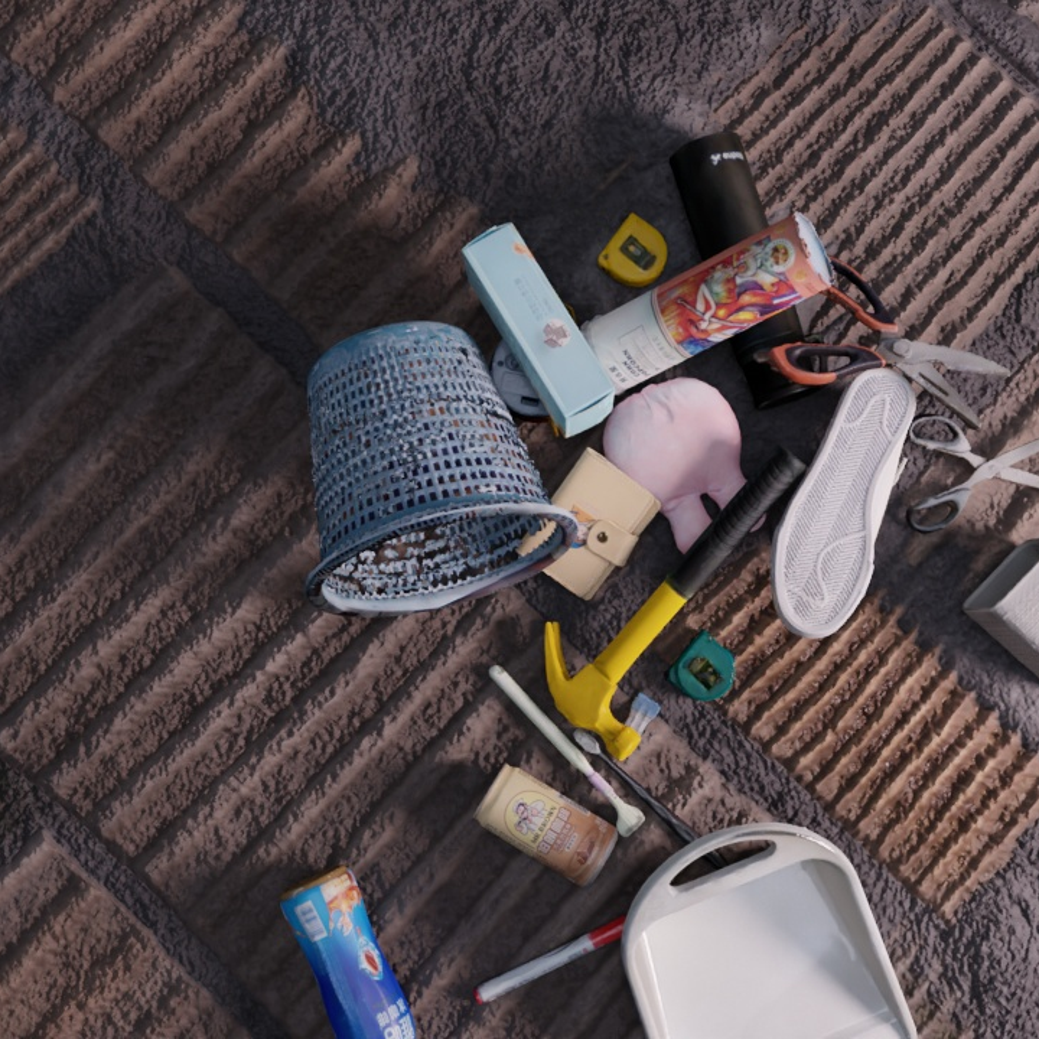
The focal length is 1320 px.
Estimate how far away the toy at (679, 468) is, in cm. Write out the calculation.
Edges: (637, 392), (726, 506)
Real size across the line of sight ≈ 12.9 cm
Size in the image = √((726 − 637)² + (506 − 392)²) = 145 px
Distance from the camera = focal length × real size / size in the image = 1320 × 12.9 / 145 = 117.4 cm
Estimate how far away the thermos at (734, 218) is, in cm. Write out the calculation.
Edges: (699, 137), (789, 402)
Real size across the line of sight ≈ 25.2 cm
Size in the image = √((789 − 699)² + (402 − 137)²) = 280 px
Distance from the camera = focal length × real size / size in the image = 1320 × 25.2 / 280 = 118.8 cm
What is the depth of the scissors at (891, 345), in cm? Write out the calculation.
Edges: (831, 260), (1008, 375)
Real size across the line of sight ≈ 18.0 cm
Size in the image = √((1008 − 831)² + (375 − 260)²) = 211 px
Distance from the camera = focal length × real size / size in the image = 1320 × 18.0 / 211 = 112.6 cm
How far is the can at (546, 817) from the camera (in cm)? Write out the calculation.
Edges: (487, 791), (606, 862)
Real size across the line of sight ≈ 11.9 cm
Size in the image = √((606 − 487)² + (862 − 791)²) = 139 px
Distance from the camera = focal length × real size / size in the image = 1320 × 11.9 / 139 = 113.0 cm
